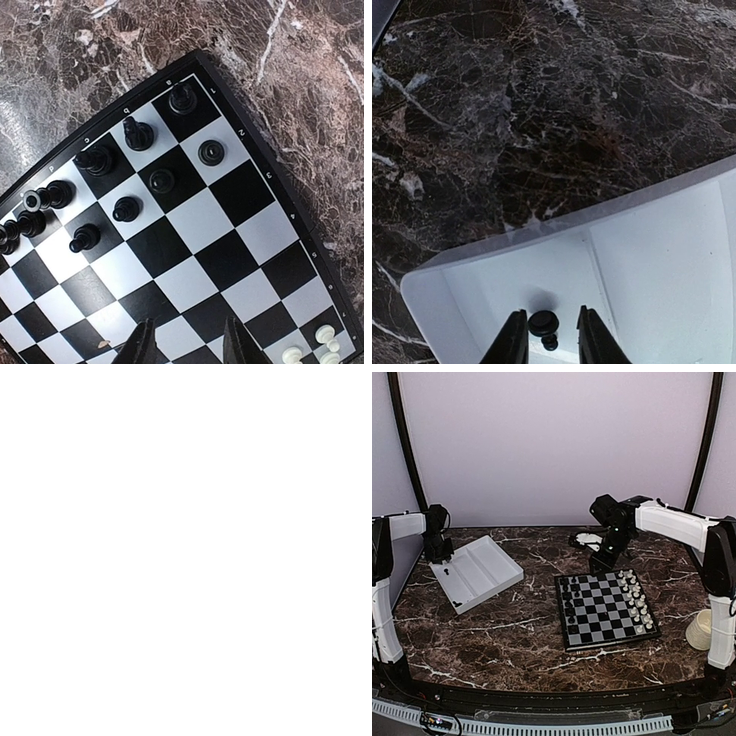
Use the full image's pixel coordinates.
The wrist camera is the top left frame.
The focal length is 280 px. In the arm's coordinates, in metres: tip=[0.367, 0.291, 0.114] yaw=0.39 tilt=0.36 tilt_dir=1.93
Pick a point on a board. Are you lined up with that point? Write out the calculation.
Board: at (248, 192)
Going straight down, the gripper lands at: (188, 263)
Offset right in the picture: about 0.037 m
Offset up in the picture: about 0.046 m
Picture right, in the arm's axes = (cos(yaw), sin(yaw)) = (cos(0.39), sin(0.39)) = (0.925, 0.380)
Picture up, in the arm's axes = (-sin(yaw), cos(yaw)) = (-0.380, 0.925)
Move = offset right * picture right + offset up * picture up = 0.037 * (0.925, 0.380) + 0.046 * (-0.380, 0.925) = (0.017, 0.057) m
Goal = tip + move = (0.367, 0.291) + (0.017, 0.057) = (0.384, 0.348) m
Distance to move = sqrt(0.017^2 + 0.057^2) = 0.059 m
Lined up (within 0.02 m)? 0.059 >= 0.02, so no
